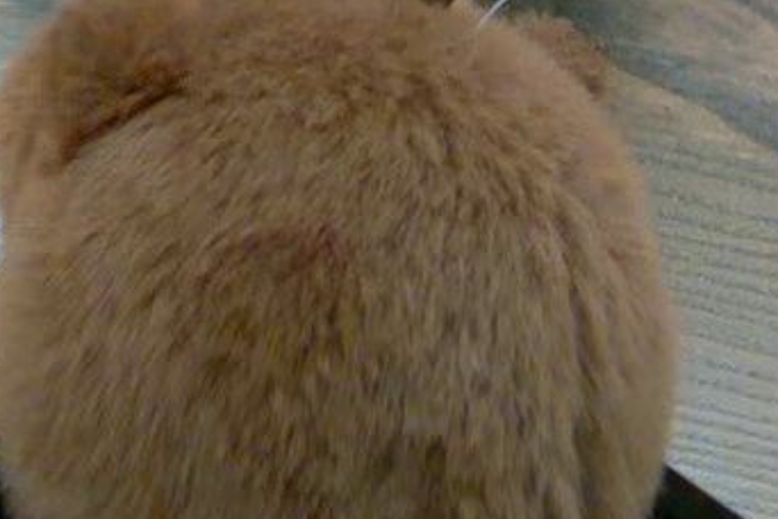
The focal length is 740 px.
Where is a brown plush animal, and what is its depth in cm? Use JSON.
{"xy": [305, 349], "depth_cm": 6.3}
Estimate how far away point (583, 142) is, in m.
0.073
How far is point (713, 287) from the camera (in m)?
0.140
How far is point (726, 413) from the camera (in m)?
0.147
